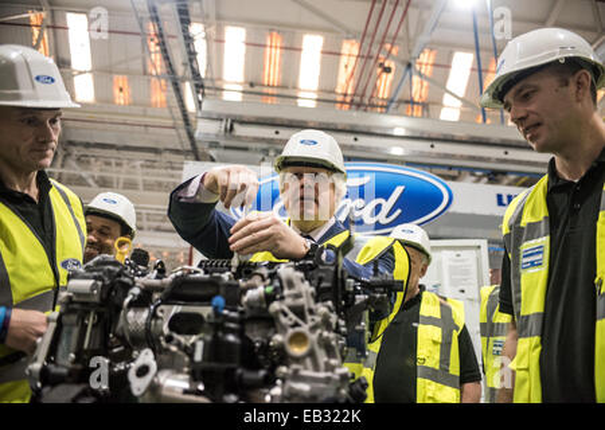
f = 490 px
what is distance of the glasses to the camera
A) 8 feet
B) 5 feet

B

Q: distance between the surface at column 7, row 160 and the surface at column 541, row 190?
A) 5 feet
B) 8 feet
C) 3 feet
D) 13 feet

A

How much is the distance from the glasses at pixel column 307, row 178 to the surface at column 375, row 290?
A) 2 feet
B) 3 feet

A

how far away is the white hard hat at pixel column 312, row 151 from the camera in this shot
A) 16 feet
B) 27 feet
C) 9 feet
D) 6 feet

D

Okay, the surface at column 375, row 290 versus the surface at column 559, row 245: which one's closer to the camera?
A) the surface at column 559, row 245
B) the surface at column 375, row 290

B

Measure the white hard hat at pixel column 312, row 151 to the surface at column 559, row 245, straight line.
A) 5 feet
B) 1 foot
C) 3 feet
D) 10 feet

C

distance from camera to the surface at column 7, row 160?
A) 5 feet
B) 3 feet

A

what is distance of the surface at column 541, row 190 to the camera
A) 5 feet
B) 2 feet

A

